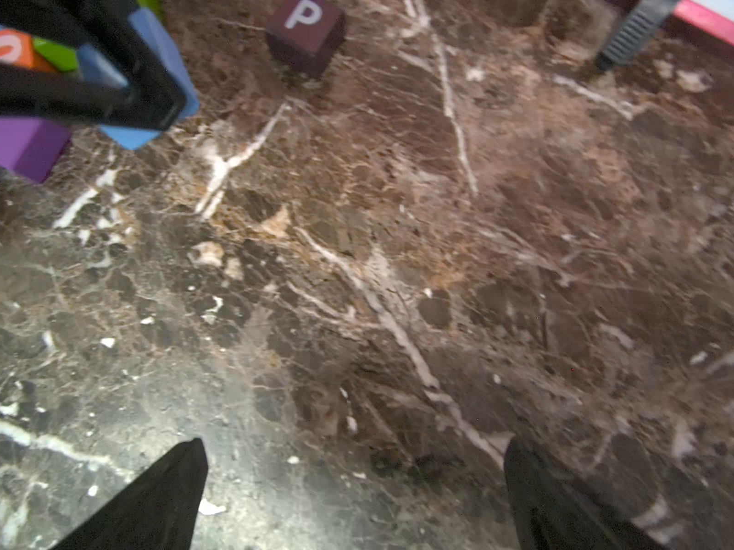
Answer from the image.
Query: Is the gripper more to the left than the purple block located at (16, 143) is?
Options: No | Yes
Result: No
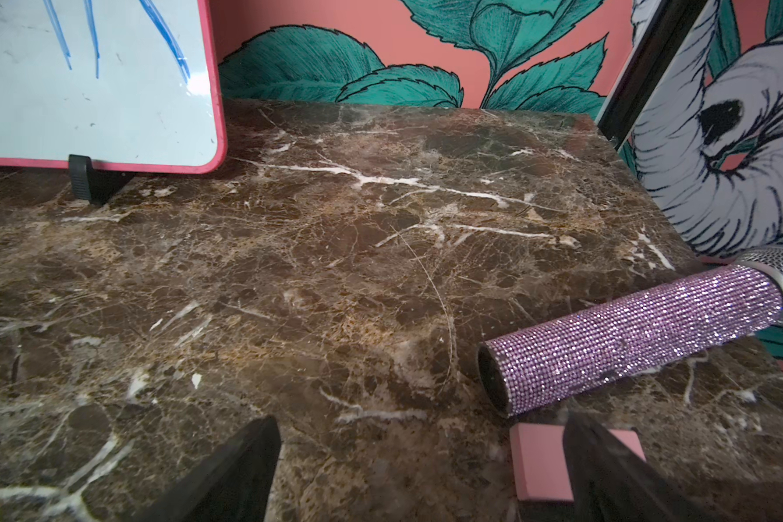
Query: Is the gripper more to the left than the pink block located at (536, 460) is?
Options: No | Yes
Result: Yes
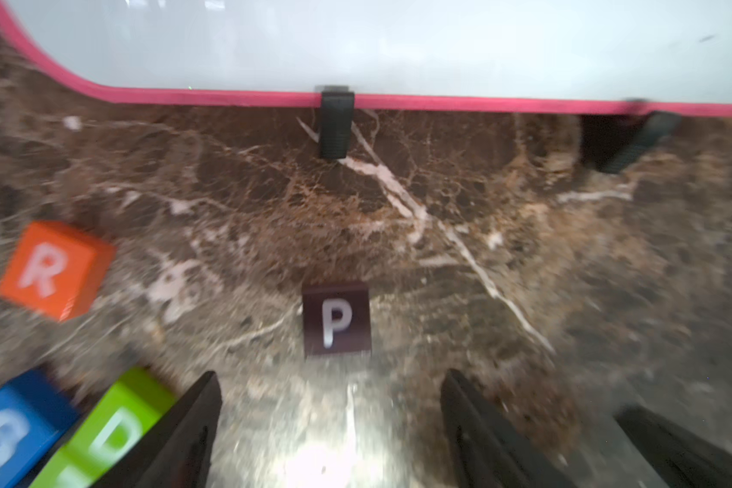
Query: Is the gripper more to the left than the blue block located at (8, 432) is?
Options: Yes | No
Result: No
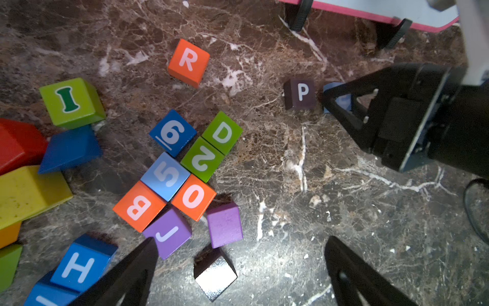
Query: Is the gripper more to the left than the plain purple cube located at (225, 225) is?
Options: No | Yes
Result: No
